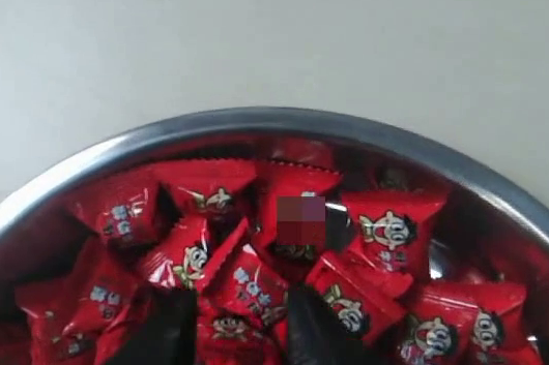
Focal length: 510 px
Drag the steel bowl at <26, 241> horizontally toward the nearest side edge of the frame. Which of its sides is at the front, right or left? left
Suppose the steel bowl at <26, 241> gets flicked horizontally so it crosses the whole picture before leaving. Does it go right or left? right
